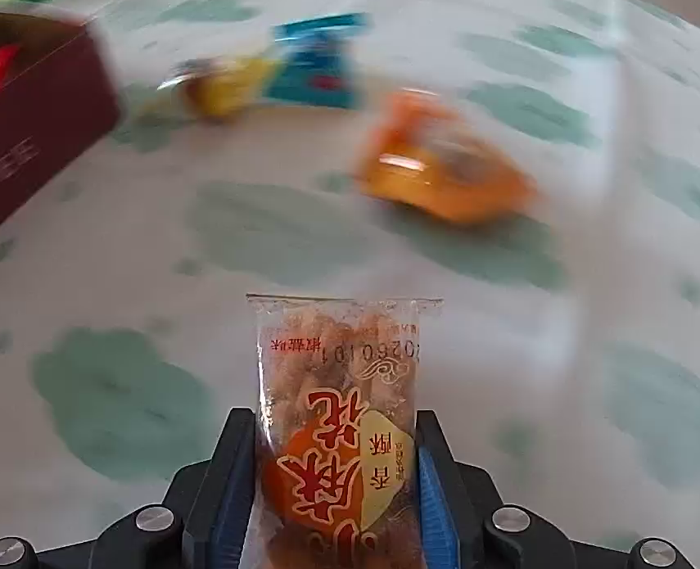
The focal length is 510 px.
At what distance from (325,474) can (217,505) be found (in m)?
0.030

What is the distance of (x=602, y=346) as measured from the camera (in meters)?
0.153

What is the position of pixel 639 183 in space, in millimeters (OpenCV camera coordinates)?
(132, -46, 200)

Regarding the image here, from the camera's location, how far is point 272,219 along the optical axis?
18.0 centimetres

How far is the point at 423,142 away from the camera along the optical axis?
0.157 metres

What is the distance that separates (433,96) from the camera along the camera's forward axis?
9.02 inches

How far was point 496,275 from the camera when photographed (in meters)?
0.168

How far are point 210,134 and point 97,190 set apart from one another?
0.055 m

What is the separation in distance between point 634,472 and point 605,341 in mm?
45

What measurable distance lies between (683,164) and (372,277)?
7.03 inches

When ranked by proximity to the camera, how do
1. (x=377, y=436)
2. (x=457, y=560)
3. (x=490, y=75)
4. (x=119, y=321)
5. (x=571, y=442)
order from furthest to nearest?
(x=490, y=75)
(x=119, y=321)
(x=571, y=442)
(x=377, y=436)
(x=457, y=560)

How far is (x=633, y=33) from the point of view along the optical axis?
0.302 metres

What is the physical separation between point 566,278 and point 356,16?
162 millimetres

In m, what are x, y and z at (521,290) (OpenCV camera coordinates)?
(0.058, 0.002, 0.165)

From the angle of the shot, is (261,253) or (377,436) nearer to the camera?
(377,436)

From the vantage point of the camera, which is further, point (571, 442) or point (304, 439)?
point (571, 442)

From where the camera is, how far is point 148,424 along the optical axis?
13.5 centimetres

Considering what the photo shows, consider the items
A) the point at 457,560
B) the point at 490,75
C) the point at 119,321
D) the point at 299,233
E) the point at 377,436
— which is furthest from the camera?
the point at 490,75

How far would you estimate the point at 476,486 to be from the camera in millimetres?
89

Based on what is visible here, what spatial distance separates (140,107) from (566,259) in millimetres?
205

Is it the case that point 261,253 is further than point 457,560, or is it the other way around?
point 261,253

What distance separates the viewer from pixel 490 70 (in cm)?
24.7

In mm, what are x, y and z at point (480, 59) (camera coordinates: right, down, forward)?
(73, -124, 253)
